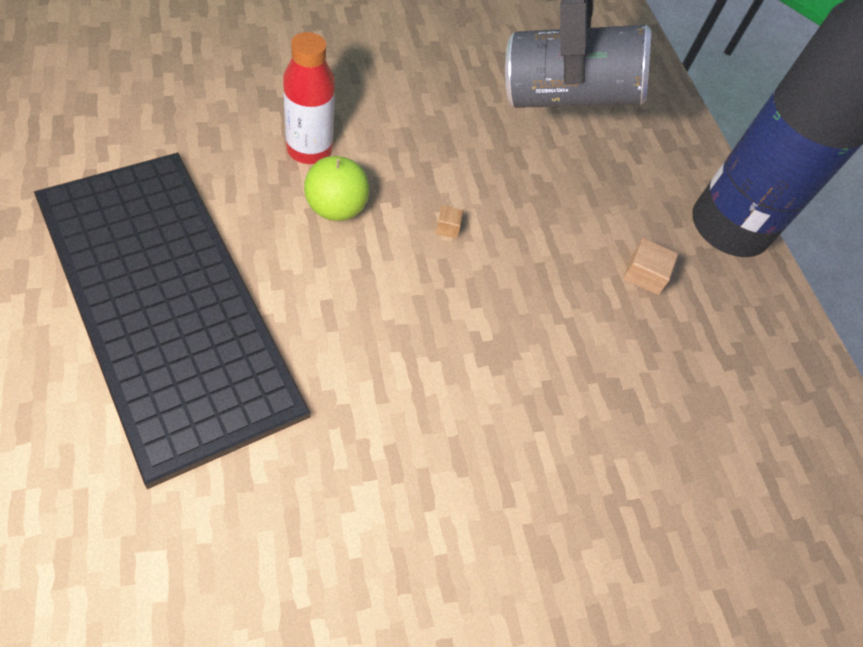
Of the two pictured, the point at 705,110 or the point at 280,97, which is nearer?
the point at 280,97

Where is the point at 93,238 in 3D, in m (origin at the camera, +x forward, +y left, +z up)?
(0.597, 0.290, 0.073)

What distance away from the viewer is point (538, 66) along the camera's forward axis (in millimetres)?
604

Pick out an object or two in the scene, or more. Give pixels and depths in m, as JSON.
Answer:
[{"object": "bottle", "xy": [308, 100], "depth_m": 0.629}, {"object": "can", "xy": [603, 68], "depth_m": 0.590}]

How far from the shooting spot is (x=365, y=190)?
0.639 meters

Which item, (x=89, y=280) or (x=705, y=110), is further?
(x=705, y=110)

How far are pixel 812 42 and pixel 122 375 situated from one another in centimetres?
61.0

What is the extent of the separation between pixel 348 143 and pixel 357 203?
11.5 cm

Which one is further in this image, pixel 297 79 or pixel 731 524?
pixel 297 79

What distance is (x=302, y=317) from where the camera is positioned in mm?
606

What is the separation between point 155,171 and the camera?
0.648 m

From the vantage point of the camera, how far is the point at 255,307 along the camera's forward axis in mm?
589

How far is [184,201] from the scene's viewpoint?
0.633 meters

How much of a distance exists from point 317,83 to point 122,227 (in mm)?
213

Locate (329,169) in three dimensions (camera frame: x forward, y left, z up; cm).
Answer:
(62.5, 9.2, 13.8)

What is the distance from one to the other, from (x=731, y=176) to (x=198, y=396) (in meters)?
0.524

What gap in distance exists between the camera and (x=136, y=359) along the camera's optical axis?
1.801ft

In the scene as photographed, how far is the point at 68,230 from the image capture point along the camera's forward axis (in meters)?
0.598
